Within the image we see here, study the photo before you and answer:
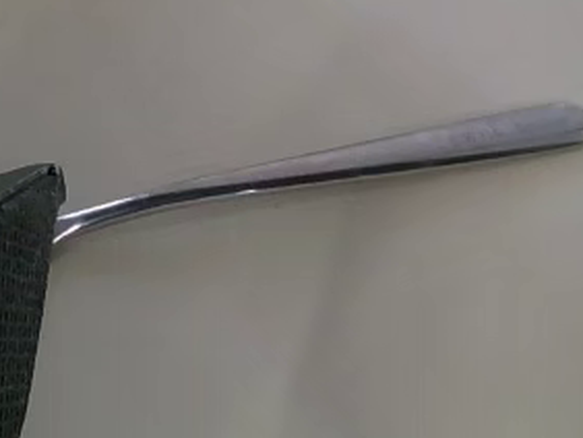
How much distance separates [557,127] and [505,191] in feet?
0.075

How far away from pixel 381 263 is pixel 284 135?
1.45 inches

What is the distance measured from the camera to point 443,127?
18.6 centimetres

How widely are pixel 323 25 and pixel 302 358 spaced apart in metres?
0.087

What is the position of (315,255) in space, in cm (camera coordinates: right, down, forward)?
(0.4, 0.7, 16.7)

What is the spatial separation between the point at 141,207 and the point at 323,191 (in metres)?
0.038

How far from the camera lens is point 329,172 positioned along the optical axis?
0.177m

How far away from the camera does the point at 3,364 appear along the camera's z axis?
0.261 feet

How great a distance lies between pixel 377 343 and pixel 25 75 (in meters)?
0.102

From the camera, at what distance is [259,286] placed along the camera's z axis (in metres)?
0.163

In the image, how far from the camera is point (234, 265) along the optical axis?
0.539 ft

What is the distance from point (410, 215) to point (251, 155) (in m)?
0.036

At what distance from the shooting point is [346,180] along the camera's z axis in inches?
6.95

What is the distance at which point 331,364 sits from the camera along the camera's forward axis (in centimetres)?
15.6

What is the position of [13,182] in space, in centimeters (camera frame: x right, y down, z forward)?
(-3.1, -0.4, 8.9)

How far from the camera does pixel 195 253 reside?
165 millimetres

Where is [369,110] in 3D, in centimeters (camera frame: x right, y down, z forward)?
(1.7, -2.5, 18.8)

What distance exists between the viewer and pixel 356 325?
0.526ft
